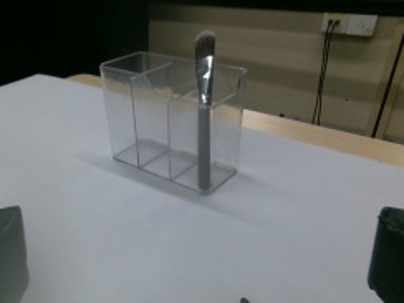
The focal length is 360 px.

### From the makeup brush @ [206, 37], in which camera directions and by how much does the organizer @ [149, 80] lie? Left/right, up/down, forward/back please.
left 5.1 cm / down 3.3 cm / forward 1.6 cm

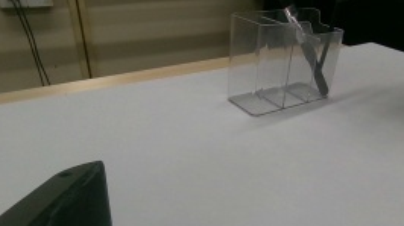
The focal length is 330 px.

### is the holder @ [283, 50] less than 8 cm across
no

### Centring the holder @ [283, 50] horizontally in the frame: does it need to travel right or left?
left

